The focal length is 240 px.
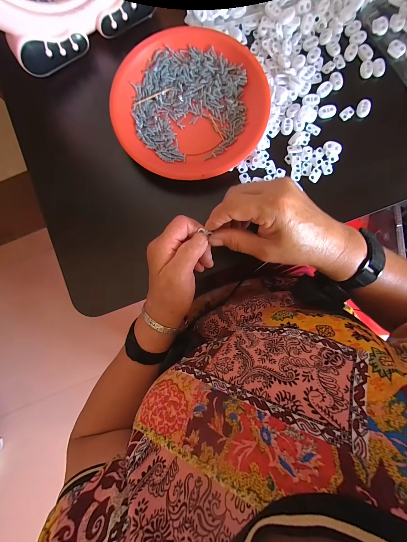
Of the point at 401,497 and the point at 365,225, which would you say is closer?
the point at 401,497

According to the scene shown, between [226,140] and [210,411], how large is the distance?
0.314 meters

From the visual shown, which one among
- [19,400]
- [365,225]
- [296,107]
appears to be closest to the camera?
[296,107]

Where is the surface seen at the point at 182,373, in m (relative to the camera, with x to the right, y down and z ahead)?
(-0.021, 0.101, 0.234)

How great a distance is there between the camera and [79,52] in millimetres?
313

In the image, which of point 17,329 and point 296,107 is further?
point 17,329

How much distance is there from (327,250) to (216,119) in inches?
8.92

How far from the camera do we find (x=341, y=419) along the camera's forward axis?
0.510 feet

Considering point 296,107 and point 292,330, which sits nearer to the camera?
point 292,330

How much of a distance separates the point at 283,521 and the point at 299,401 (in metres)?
0.068

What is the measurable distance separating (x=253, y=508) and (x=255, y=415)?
0.164 ft

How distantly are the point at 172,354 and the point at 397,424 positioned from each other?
0.665ft

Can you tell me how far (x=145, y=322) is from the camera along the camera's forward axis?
265mm

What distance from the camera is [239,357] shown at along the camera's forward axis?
0.747ft

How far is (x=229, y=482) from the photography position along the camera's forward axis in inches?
6.27

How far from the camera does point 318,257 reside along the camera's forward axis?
0.226 metres

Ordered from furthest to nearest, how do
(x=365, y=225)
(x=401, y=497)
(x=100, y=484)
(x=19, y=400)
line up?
1. (x=19, y=400)
2. (x=365, y=225)
3. (x=100, y=484)
4. (x=401, y=497)

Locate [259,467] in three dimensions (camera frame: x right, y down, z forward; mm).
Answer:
(37, 127, 154)

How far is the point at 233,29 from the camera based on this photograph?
32.1cm

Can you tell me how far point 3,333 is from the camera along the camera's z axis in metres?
1.135

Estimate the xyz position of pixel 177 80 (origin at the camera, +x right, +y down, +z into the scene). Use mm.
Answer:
(-34, -253, 316)

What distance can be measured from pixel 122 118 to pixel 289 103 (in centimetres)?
22.0

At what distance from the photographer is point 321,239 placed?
0.218 meters
